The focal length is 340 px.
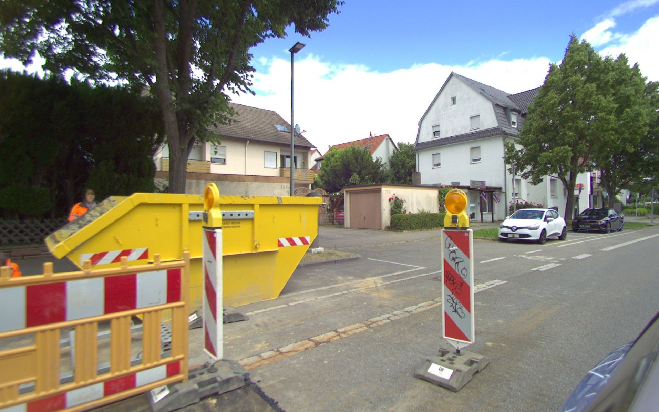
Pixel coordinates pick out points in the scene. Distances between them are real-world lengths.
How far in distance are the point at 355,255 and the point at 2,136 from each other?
9.00 meters

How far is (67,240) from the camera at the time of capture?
12.5 ft

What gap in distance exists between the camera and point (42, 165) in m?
8.51

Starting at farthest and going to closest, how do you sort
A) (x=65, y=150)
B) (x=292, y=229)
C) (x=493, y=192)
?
(x=493, y=192)
(x=292, y=229)
(x=65, y=150)

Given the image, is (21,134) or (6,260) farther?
(21,134)

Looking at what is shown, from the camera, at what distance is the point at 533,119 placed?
24.6 metres

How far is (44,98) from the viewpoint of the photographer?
8173mm

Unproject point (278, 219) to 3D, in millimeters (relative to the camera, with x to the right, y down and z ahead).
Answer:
(-858, 215, 5694)

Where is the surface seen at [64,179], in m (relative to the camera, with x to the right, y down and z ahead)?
(-7.08, -0.68, 9.04)

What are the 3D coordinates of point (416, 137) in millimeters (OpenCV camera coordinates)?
(9372, -7057, 36903)

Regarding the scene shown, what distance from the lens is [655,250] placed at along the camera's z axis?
11.5 metres

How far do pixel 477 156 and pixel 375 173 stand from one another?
34.1 ft

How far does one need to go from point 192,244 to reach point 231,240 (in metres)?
0.58

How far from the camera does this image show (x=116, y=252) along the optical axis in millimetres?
4124

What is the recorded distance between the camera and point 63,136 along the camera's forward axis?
8.63 metres

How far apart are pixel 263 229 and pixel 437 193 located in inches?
755

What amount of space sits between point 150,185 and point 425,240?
10.7 metres

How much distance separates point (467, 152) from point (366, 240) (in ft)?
73.3

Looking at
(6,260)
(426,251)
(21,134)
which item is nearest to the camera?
(6,260)

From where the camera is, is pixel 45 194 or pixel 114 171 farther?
pixel 114 171

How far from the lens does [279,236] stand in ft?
18.7

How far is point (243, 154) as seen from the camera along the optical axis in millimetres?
25078

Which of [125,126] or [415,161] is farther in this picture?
[415,161]
